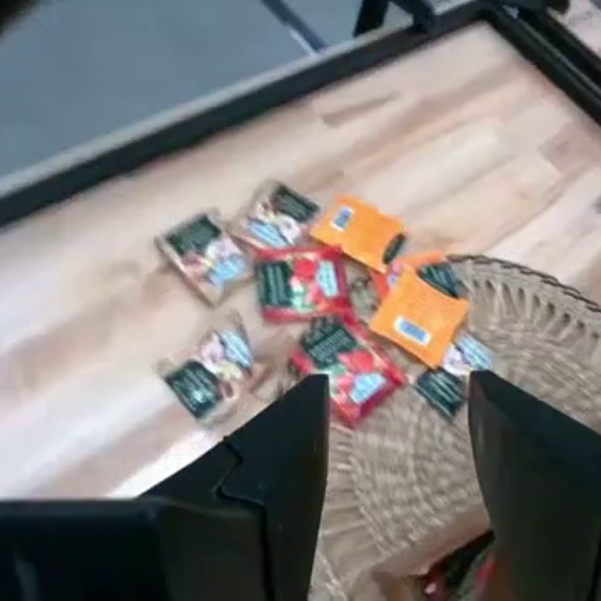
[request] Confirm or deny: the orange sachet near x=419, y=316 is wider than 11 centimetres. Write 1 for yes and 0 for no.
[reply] 0
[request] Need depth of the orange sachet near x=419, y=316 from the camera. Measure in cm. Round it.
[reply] Roughly 46 centimetres.
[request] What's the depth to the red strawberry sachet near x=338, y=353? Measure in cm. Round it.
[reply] Roughly 44 centimetres.
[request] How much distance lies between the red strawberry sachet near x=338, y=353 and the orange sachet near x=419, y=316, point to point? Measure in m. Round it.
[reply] Roughly 0.08 metres.
